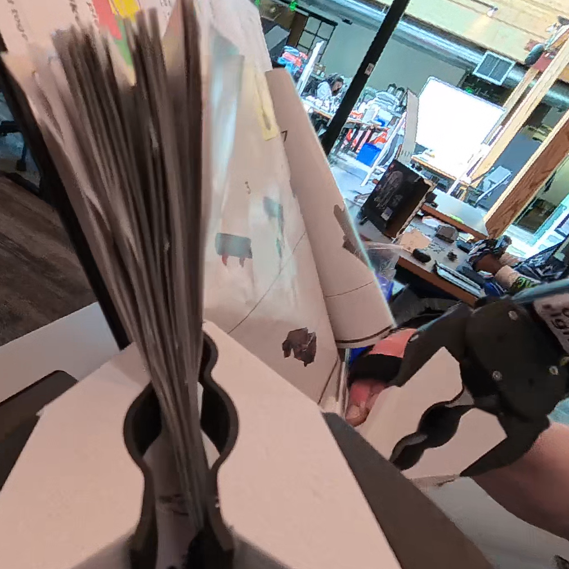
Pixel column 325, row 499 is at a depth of seven centimetres.
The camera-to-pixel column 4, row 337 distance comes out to one hundred forty-eight centimetres.
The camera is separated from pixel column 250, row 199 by twenty-one centimetres.
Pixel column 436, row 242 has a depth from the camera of two hundred sixty-seven centimetres.
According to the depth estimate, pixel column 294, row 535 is seven centimetres from the camera.
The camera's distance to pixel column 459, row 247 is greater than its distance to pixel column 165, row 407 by two hundred seventy-six centimetres.
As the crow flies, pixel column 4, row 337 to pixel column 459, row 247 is two hundred thirty-nine centimetres.
